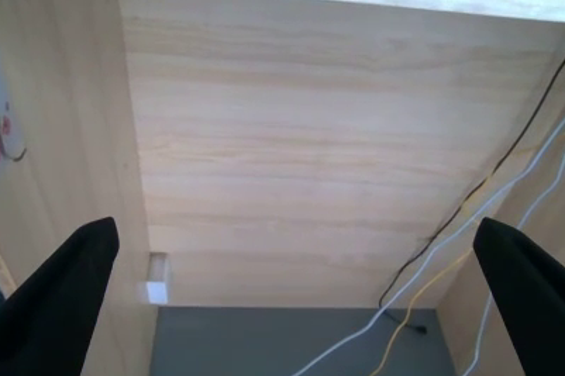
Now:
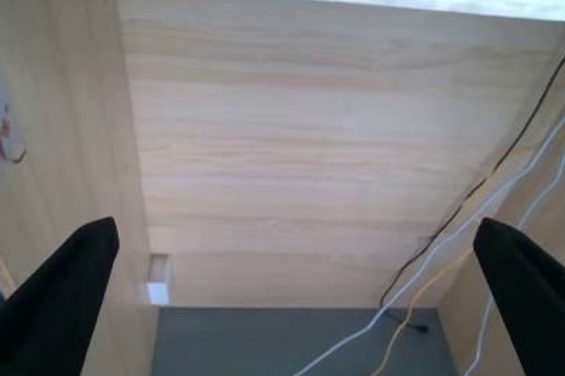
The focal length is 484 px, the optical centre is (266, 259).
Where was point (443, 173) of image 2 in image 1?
[443, 174]
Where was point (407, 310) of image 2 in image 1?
[406, 310]
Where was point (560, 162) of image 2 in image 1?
[560, 164]
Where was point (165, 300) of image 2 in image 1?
[164, 299]
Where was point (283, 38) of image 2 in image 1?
[284, 38]
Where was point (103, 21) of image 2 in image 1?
[104, 20]
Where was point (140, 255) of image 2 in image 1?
[139, 254]
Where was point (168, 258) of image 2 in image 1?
[167, 257]
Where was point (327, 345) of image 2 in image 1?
[326, 345]
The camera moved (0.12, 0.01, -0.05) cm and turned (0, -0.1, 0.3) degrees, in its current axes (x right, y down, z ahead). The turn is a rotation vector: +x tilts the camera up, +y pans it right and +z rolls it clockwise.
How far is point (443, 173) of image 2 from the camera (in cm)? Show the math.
Match in image 1: (443, 174)
Lens distortion: small
Without the rotation = (443, 174) rotated by (0, 0.1, -0.3) degrees = (444, 173)
Parallax in x = 444 − 443 = 1 px, too small to triangulate
Depth ≈ 89.8 cm
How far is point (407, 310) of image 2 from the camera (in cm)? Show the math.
Match in image 1: (406, 310)
Lens distortion: small
Without the rotation = (406, 310) rotated by (0, 0.1, -0.3) degrees = (407, 309)
Parallax in y = 309 − 310 = -1 px, too small to triangulate
Depth ≈ 119.6 cm
